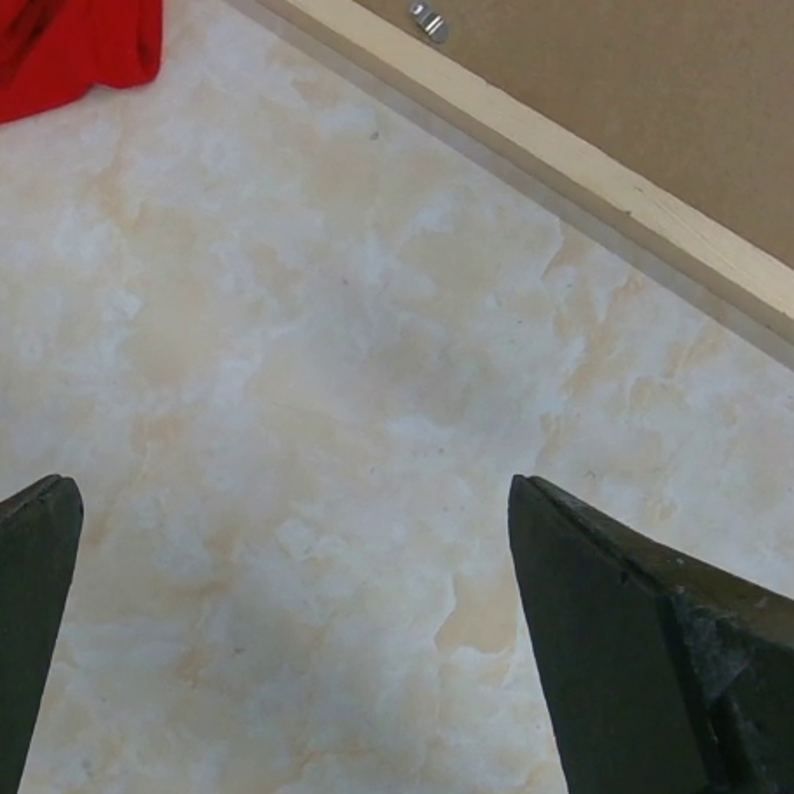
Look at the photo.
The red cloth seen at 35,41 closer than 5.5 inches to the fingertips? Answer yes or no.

no

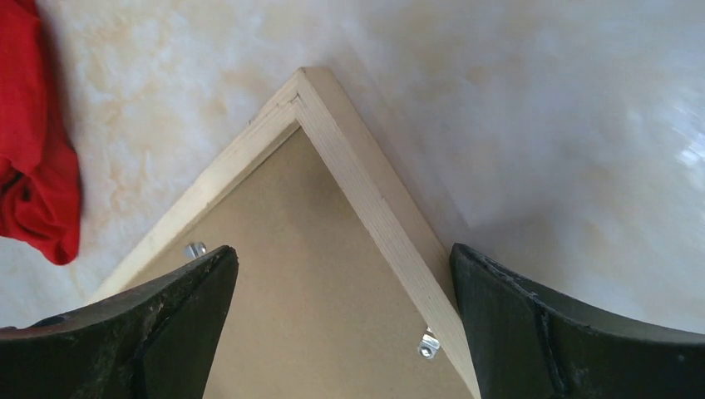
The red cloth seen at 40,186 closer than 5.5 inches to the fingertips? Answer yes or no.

no

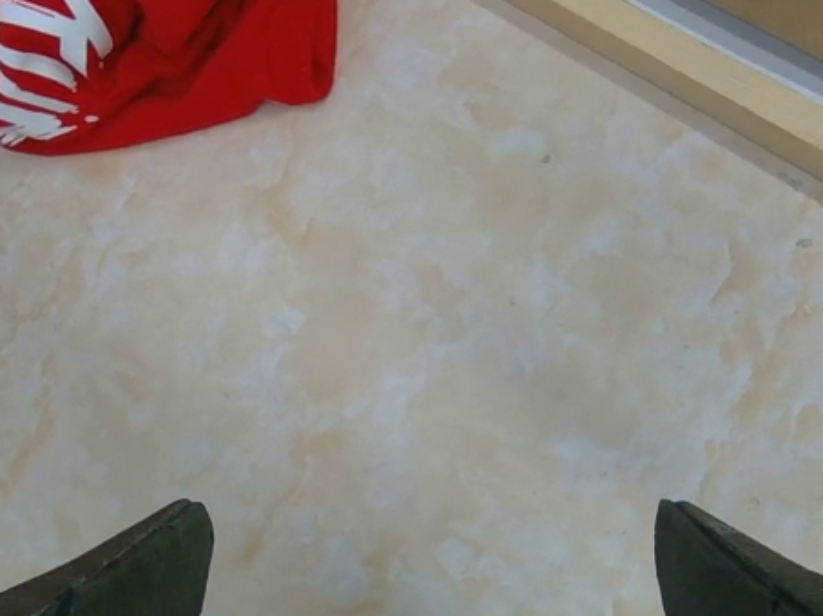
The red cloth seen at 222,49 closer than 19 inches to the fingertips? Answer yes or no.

yes

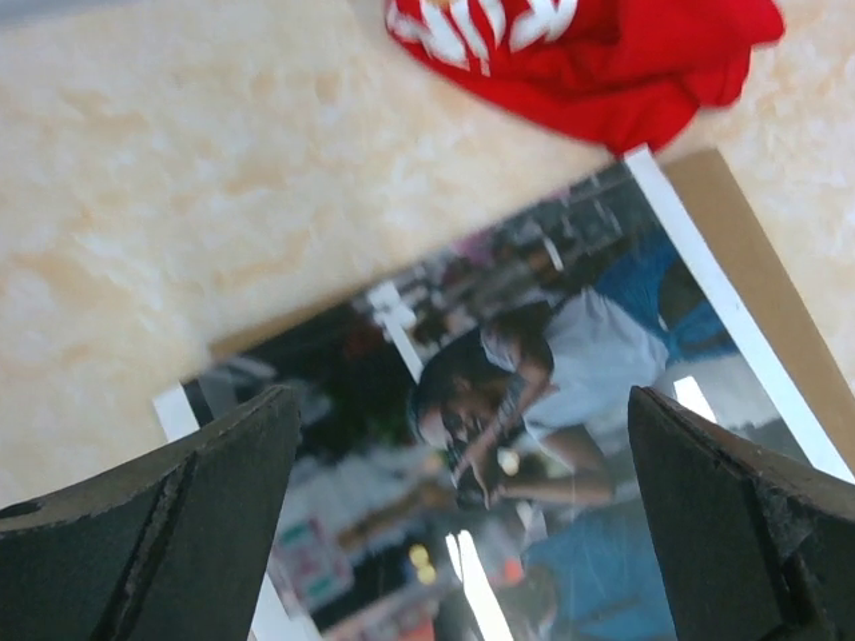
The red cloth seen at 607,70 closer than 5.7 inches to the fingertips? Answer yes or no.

no

